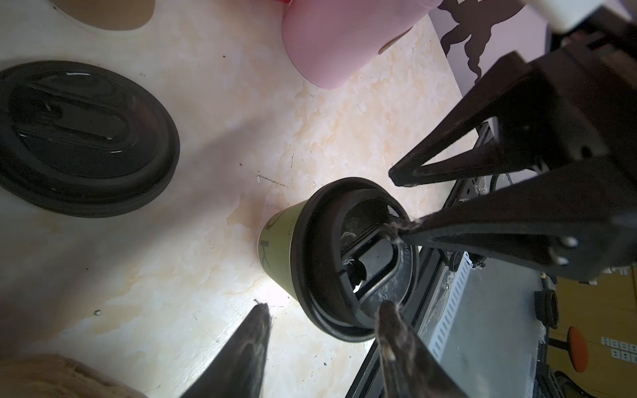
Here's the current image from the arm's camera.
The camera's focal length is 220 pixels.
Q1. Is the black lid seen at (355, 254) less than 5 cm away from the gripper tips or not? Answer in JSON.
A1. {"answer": true}

